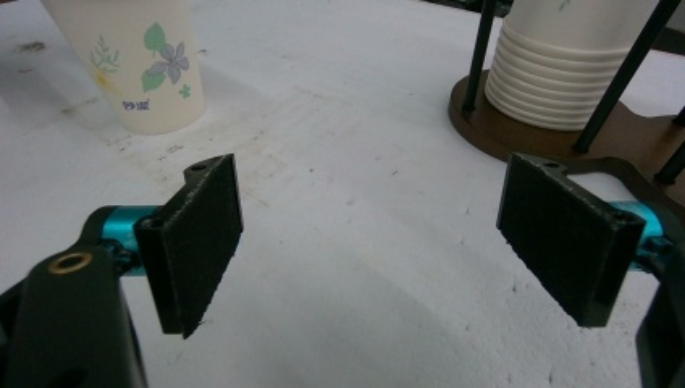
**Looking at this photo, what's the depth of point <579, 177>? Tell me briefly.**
Approximately 18.4cm.

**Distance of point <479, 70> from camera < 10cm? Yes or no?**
No

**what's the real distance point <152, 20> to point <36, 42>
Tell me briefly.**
That's roughly 24.5cm.

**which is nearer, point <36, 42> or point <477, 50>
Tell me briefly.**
Point <477, 50> is closer to the camera.

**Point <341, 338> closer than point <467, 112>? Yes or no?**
Yes

